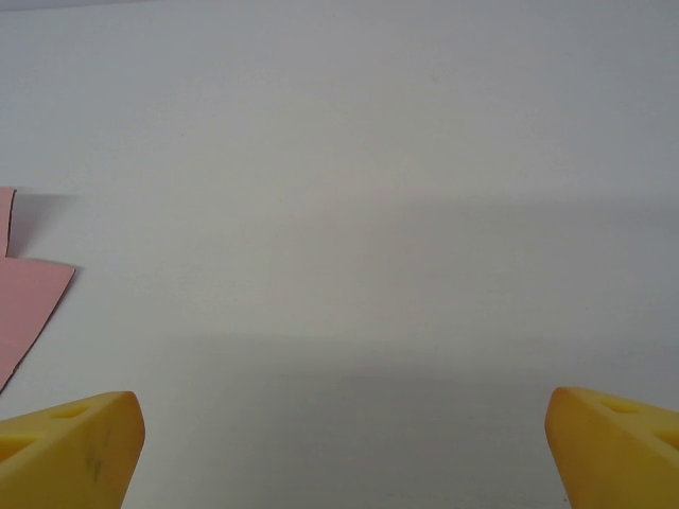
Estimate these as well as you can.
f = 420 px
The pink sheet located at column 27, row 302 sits 17.2 cm from the gripper's fingertips.
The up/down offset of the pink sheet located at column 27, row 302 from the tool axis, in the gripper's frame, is 2.9 cm down.
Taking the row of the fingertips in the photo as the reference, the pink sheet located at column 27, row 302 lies above it.
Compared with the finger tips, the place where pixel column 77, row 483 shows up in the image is lower.
